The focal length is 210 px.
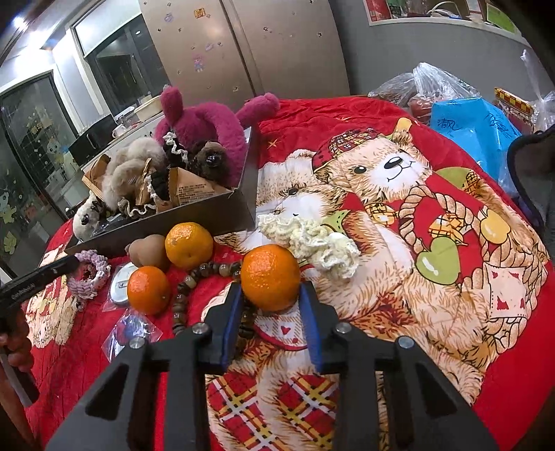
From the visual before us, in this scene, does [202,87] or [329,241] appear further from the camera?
[202,87]

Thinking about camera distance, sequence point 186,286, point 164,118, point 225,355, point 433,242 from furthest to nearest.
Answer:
point 164,118 > point 186,286 > point 433,242 > point 225,355

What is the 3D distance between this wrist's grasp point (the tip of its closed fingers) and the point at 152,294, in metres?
0.09

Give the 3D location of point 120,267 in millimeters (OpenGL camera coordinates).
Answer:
(-173, -40, -197)

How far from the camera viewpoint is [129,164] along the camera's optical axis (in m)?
0.18

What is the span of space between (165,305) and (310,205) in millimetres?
144

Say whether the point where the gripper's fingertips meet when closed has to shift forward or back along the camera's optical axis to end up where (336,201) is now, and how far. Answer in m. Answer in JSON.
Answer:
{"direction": "forward", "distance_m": 0.044}

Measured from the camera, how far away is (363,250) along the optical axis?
13.6cm

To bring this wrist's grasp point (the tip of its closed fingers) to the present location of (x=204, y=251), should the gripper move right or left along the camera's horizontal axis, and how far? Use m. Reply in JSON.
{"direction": "left", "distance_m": 0.054}

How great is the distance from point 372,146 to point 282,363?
8.56 inches

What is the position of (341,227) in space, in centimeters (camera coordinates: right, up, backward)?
(5.1, 0.4, -15.2)

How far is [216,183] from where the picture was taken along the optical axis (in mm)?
180

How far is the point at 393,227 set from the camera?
5.49 inches

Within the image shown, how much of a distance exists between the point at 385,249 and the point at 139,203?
0.24m

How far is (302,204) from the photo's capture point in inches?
7.26

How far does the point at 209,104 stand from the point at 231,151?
0.284 feet

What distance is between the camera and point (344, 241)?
10.8 centimetres

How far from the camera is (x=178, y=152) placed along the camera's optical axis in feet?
0.57

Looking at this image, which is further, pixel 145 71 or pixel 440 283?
pixel 145 71

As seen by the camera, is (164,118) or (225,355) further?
(164,118)

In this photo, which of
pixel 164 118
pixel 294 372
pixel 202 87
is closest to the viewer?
pixel 294 372

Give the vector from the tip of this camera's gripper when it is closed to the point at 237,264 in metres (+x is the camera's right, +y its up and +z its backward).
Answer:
(-0.026, 0.013, -0.021)

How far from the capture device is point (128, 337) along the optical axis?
0.13 metres

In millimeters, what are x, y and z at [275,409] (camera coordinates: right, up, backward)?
(2, -93, -83)

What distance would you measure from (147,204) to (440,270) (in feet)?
0.89

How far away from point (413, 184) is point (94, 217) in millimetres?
345

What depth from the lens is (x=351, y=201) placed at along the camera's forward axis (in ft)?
0.55
